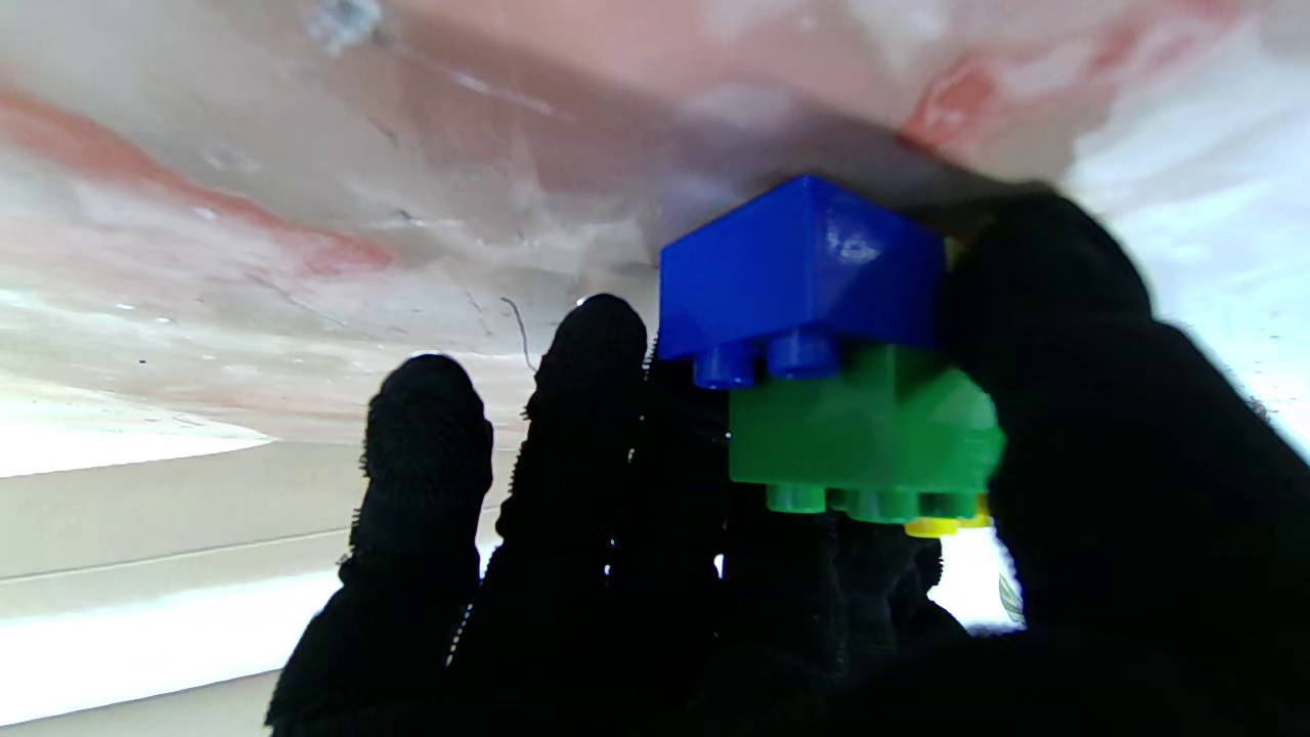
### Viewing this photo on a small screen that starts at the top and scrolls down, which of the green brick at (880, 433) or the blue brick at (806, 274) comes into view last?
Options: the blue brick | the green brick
the green brick

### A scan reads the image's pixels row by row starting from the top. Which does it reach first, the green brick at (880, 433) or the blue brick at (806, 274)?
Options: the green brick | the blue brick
the blue brick

